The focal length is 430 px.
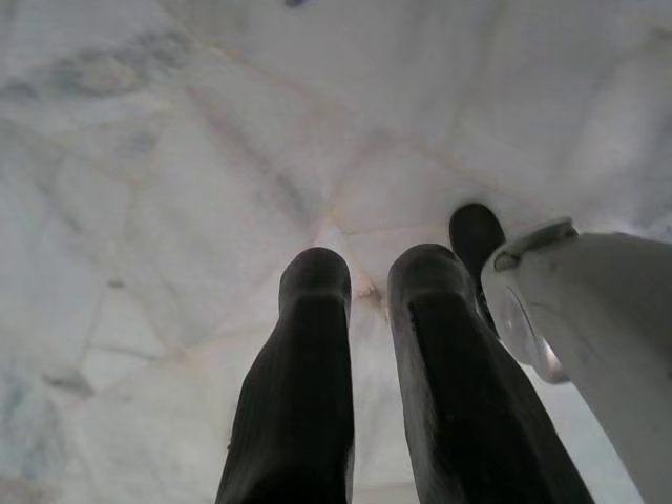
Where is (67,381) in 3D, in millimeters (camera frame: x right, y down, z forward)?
(-509, 244, 786)

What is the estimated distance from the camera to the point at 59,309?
0.759 meters

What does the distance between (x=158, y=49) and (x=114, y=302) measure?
415 millimetres

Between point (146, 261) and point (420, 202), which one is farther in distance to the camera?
point (146, 261)

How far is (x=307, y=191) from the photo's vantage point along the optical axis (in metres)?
0.611

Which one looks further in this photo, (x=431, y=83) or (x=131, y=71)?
(x=131, y=71)

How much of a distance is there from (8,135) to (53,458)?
2.017 ft

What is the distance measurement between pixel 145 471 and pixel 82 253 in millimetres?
417

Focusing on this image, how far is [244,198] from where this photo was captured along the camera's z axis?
0.633 meters

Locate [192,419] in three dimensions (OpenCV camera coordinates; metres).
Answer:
(-0.254, 0.290, 0.728)

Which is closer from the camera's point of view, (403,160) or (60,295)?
(403,160)

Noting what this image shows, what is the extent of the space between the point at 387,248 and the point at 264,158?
22.1 cm

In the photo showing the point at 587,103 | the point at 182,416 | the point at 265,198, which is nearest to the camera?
the point at 587,103

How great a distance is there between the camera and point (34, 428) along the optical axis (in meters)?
0.826

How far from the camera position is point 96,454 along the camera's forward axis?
0.801 meters

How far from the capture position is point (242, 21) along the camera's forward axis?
590mm

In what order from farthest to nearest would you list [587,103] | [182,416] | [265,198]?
[182,416]
[265,198]
[587,103]

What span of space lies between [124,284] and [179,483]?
0.378 metres

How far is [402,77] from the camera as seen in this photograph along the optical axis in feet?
1.830

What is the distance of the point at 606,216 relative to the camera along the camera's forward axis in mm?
541

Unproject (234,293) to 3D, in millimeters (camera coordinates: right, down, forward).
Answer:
(-165, 66, 663)

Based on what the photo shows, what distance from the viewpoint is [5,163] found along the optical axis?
735 mm

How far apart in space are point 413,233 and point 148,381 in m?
0.523
